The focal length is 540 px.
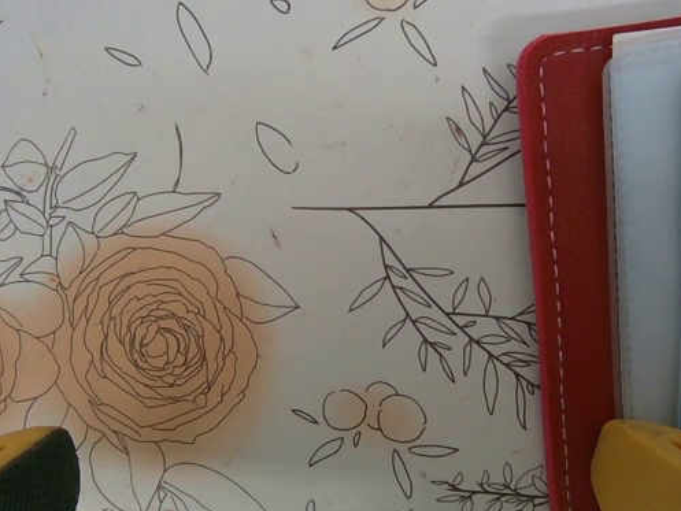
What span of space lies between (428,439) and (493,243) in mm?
38

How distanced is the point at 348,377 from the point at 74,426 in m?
0.055

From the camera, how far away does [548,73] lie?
88 millimetres

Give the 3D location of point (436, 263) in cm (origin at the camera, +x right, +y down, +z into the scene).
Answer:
(1.7, 0.1, 9.7)

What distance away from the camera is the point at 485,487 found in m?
0.101

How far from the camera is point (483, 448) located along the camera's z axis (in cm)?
10.0

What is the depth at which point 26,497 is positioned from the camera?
0.079 meters

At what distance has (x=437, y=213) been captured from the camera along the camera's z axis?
0.096m

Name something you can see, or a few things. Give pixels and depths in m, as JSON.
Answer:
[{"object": "card holder", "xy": [567, 265], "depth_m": 0.092}]

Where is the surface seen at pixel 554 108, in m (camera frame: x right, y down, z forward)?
(0.035, -0.024, 0.089)

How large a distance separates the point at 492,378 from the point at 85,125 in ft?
0.290

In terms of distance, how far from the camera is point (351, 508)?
0.103 m

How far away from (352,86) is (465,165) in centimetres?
2.4

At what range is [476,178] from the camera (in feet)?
0.313

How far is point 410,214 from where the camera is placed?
97 mm
